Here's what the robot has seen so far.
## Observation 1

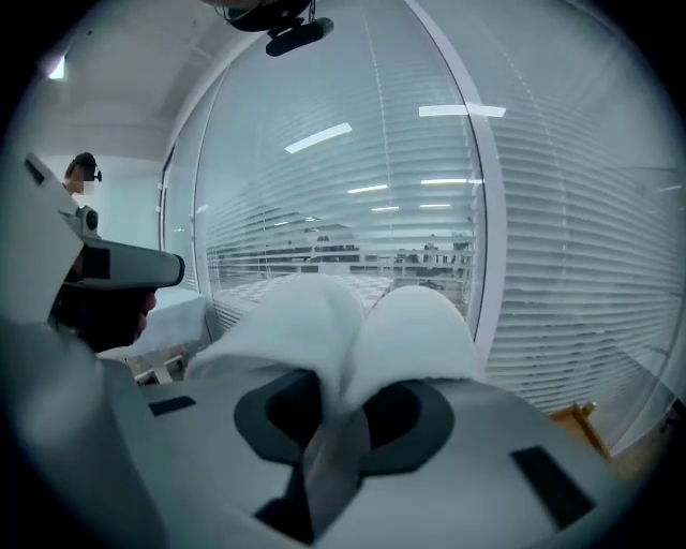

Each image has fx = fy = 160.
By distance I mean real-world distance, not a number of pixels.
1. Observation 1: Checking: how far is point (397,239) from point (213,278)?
~74.4 cm.
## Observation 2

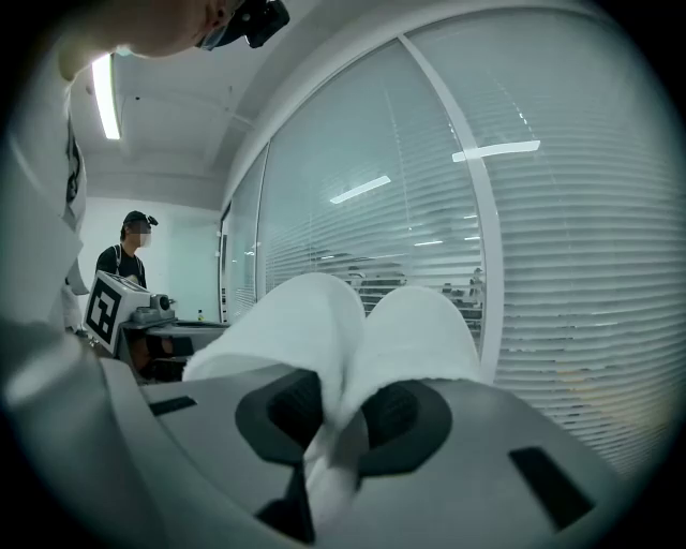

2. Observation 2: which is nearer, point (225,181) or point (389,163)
Point (389,163).
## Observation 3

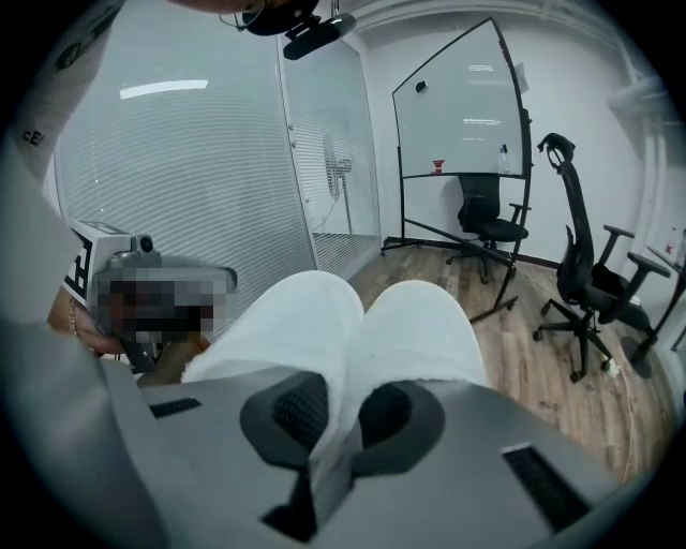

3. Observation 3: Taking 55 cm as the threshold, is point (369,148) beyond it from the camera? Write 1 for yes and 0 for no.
1
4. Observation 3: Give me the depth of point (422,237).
~185.3 cm.
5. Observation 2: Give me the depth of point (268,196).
~85.0 cm.
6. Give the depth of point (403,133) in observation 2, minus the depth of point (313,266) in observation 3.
-75.6 cm.
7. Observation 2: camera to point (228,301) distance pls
~145.4 cm.
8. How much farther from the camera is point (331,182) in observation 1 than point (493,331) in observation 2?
8.7 cm.
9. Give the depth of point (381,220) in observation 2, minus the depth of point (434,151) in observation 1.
18.0 cm.
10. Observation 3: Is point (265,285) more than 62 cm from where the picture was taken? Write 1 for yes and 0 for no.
1
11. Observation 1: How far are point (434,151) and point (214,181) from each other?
~76.6 cm.
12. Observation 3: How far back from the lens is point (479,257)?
~143.8 cm.
